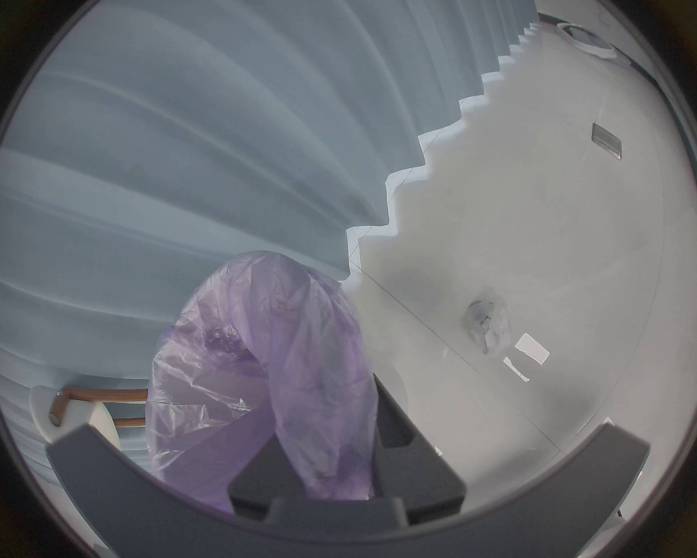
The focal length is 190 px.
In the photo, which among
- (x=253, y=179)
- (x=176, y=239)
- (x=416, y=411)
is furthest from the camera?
(x=416, y=411)

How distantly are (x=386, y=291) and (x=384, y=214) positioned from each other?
0.681ft

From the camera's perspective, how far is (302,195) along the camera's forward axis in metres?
0.405

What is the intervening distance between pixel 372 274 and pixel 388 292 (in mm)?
73

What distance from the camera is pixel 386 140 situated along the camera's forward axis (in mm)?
388

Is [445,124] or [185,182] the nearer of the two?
[185,182]

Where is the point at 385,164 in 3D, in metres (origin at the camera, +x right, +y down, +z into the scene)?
(0.111, -0.338, 0.497)

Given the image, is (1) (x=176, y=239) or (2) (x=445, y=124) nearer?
(1) (x=176, y=239)

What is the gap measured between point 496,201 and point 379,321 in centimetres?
43.4

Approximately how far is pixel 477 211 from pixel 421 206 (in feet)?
0.498

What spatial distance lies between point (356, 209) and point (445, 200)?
240mm

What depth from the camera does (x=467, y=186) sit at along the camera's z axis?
405 millimetres

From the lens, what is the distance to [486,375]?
323 mm

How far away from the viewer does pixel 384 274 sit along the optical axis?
522 mm

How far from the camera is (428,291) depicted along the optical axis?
44.8cm

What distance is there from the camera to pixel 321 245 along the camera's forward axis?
446mm

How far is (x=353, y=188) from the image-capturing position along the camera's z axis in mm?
367

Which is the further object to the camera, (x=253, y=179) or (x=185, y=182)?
(x=253, y=179)

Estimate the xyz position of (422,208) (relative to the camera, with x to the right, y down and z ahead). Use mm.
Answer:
(206, -195, 483)

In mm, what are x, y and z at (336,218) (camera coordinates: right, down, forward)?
(-32, -170, 518)

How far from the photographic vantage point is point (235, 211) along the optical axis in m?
0.260

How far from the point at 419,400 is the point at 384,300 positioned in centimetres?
27.6

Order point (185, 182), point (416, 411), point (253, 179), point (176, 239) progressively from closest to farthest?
point (185, 182) < point (176, 239) < point (253, 179) < point (416, 411)
